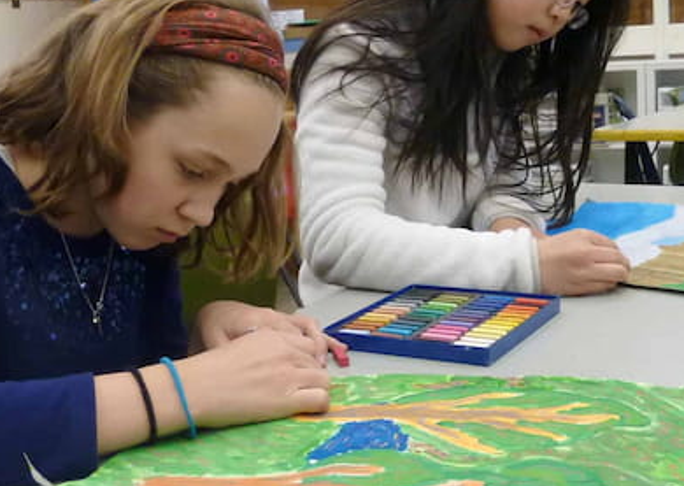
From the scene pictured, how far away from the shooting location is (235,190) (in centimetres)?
90

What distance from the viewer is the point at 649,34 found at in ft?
16.0

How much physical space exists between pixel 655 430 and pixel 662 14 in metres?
4.63

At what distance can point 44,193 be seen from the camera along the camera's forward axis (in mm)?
813

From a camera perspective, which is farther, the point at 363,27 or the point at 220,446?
the point at 363,27

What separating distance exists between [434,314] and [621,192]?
807mm

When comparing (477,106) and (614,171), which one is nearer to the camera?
(477,106)

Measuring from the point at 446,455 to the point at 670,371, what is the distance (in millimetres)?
263

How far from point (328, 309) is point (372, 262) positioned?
0.29 ft

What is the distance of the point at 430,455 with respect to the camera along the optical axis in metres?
0.62

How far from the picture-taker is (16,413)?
631mm

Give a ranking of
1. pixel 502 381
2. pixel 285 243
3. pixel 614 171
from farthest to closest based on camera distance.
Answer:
1. pixel 614 171
2. pixel 285 243
3. pixel 502 381

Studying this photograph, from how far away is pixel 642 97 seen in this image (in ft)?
15.0

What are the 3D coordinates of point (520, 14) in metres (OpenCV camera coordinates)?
(0.24, -0.31, 1.26)

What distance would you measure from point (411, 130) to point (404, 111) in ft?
0.09

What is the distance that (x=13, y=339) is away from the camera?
2.79 feet

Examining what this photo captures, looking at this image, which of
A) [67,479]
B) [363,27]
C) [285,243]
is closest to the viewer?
[67,479]

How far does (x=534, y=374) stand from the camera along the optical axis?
790 millimetres

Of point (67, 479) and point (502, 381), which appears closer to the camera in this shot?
point (67, 479)

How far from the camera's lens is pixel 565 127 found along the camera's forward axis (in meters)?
1.46

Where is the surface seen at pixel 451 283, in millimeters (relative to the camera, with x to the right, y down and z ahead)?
(124, 45, 1067)

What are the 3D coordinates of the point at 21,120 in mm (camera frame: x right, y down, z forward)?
(-274, -105, 812)

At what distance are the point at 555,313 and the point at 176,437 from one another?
444 mm
